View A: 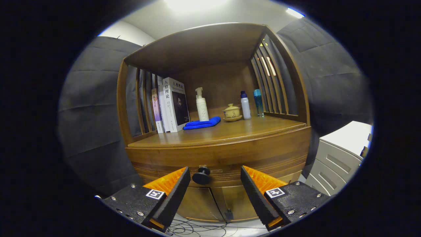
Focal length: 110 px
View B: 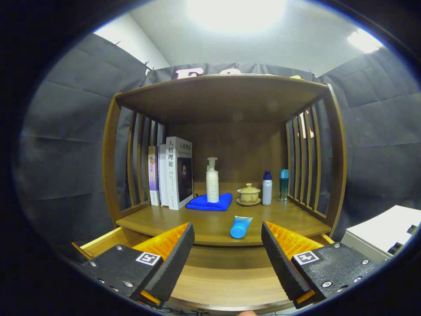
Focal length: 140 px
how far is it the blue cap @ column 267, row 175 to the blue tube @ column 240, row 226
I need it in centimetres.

26.5 cm.

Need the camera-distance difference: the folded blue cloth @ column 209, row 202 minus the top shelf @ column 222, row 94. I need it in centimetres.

10.2 cm.

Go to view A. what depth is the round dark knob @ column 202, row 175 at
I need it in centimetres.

18.7 cm.

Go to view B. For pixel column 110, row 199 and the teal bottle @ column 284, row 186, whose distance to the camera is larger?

The teal bottle @ column 284, row 186.

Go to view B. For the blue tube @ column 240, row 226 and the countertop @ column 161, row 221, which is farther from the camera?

The countertop.

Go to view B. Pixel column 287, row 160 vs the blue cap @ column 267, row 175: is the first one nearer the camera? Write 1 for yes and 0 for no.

0

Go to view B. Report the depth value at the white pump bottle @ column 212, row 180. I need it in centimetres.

49.6 cm.

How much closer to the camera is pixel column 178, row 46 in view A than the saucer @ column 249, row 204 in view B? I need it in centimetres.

15.0 cm.

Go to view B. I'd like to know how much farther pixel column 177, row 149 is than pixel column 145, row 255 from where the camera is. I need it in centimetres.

39.1 cm.

